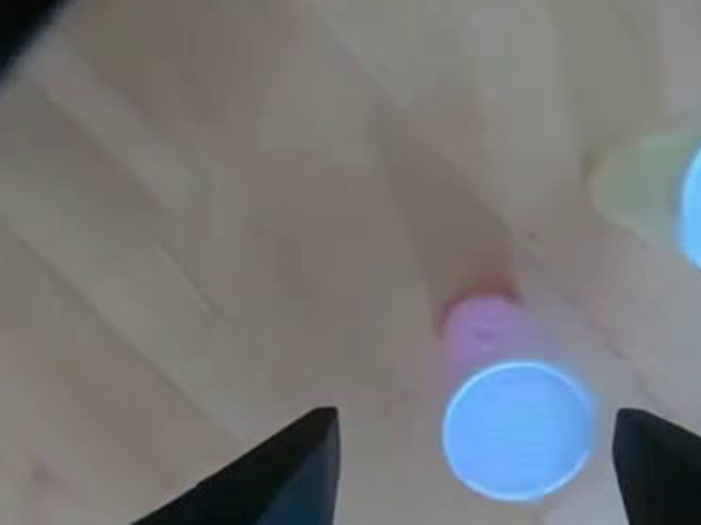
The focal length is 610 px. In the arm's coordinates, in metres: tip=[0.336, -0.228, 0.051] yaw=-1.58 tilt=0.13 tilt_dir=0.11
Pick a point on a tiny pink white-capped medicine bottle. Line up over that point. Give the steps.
Tiny pink white-capped medicine bottle: at (516, 429)
Where the gripper would land: (481, 437)
Offset right in the image ≈ 0.005 m
Offset up in the image ≈ 0.004 m
Image right, in the arm's axes = (cos(yaw), sin(yaw)) = (cos(-1.58), sin(-1.58)) = (-0.009, -1.000)
Image up, in the arm's axes = (-sin(yaw), cos(yaw)) = (1.000, -0.009)
Move = offset right · image right + offset up · image up = 0.005 · (-0.009, -1.000) + 0.004 · (1.000, -0.009) = (0.004, -0.005) m
New position = tip + move = (0.336, -0.228) + (0.004, -0.005) = (0.340, -0.233) m
Length of the move = √(0.004² + (-0.005)²) = 0.006 m
Lined up to begin with (within 0.02 m)? 0.006 < 0.02, so yes
